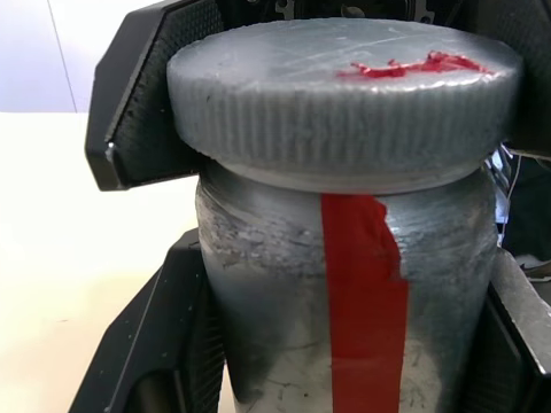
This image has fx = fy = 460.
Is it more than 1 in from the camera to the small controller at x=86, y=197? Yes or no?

I don't see the small controller anywhere in the frame.

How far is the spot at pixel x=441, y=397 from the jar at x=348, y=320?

Best guess: 0.9 in.

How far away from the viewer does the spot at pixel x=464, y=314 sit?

The depth is 2.5 in.

